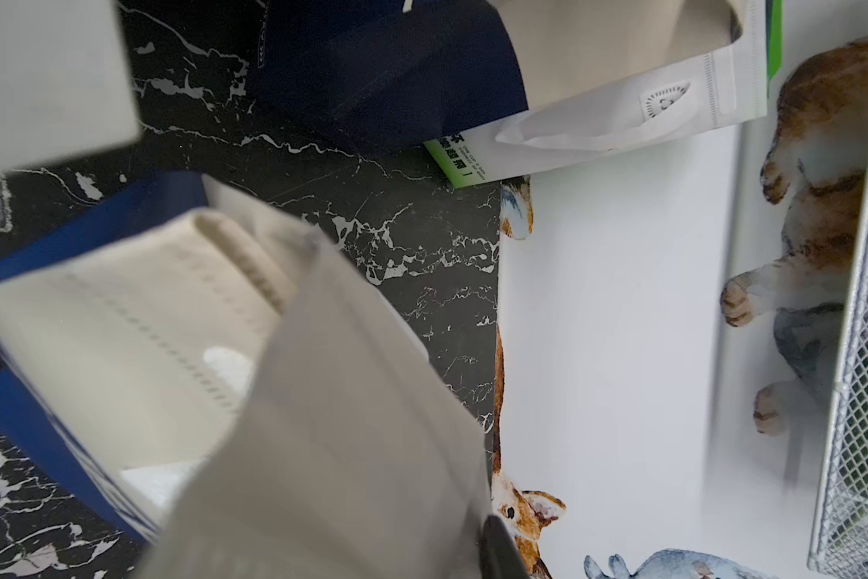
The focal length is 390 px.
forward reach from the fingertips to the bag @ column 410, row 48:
17 cm.
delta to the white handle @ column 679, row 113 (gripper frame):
Right 15 cm, then up 8 cm, then forward 22 cm.
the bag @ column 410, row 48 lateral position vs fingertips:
Left 2 cm.
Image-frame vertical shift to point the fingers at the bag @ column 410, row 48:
Up.
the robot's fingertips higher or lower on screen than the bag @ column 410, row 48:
Lower.
